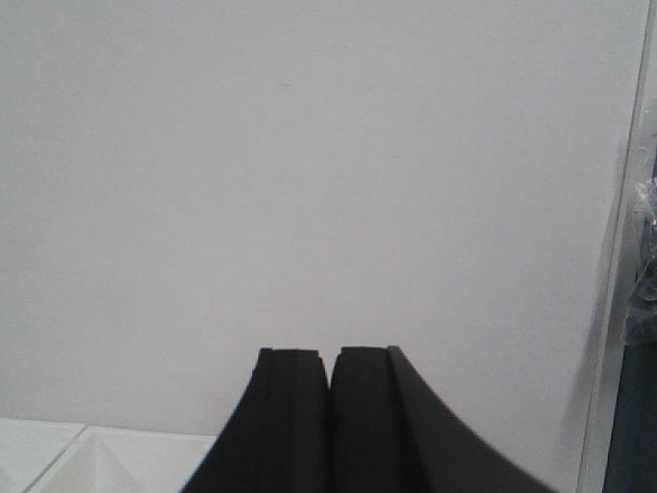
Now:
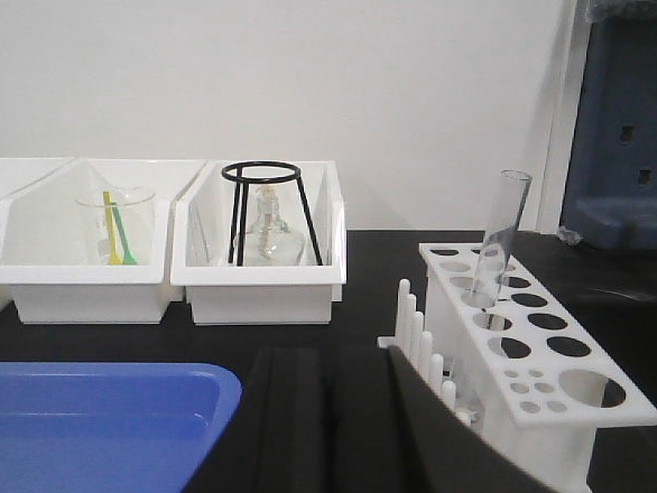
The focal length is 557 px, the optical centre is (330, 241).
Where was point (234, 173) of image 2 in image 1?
hidden
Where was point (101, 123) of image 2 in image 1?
[121, 382]
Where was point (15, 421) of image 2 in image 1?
out of view
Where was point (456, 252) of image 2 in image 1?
out of view
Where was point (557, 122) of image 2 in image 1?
[594, 415]
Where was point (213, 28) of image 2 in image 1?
[240, 301]
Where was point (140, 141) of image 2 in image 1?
[157, 401]
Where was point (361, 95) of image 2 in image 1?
hidden
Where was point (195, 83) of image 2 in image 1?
[217, 350]
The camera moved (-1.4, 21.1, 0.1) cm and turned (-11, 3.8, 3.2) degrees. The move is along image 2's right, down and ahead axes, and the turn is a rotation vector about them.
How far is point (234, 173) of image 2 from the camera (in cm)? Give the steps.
Same point in image 1: hidden, so can't triangulate
Estimated depth ~ 59.1 cm
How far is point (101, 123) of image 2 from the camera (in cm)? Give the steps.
Same point in image 1: (121, 382)
Lens distortion: small
Without the rotation = (121, 382) rotated by (11, -3.8, -3.2) degrees = (90, 287)
Parallax in y = 287 - 123 = 164 px
Pixels from centre = 287 - 241 = 46 px
Depth = (focal length * move down - pixels from centre * move ahead) / parallax = (557 * 21.1 - 46 * 0.1) / 164 = (11752.7 - 4.6) / 164 = 11748.1 / 164 = 71.6 cm
